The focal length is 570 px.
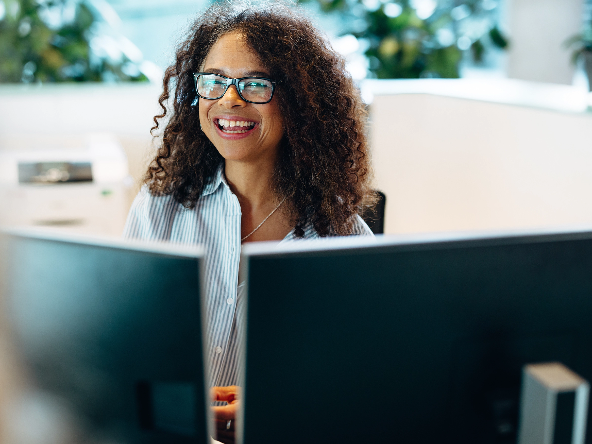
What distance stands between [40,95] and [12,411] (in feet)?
8.55

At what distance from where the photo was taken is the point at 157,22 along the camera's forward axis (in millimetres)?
3660

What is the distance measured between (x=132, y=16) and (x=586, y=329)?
3595 millimetres

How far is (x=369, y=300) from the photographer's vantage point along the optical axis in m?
0.57

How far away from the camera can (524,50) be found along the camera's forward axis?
4273 millimetres

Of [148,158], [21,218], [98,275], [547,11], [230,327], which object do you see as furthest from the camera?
[547,11]

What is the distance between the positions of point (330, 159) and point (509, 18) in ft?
11.6

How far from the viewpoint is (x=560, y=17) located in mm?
4131

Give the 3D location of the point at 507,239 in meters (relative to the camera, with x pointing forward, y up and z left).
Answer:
(0.58, -0.02, -0.21)

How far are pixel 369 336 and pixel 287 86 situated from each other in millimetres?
840

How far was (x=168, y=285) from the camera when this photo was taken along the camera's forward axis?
0.53m

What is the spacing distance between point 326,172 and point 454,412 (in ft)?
2.68

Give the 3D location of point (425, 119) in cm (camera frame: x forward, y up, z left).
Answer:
(244, 44, -56)

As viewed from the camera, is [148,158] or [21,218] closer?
[21,218]

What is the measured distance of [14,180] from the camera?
2311 mm

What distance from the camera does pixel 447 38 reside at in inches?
165

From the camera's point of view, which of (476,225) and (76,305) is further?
(476,225)

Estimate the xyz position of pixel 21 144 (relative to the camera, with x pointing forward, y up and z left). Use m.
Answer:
(2.69, 0.37, 1.31)

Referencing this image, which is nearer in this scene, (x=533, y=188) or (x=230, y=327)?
(x=230, y=327)

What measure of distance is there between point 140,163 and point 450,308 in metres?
2.57

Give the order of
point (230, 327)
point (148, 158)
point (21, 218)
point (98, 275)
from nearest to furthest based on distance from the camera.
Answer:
point (98, 275), point (230, 327), point (21, 218), point (148, 158)

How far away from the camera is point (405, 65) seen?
4058mm

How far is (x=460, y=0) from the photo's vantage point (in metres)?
4.29
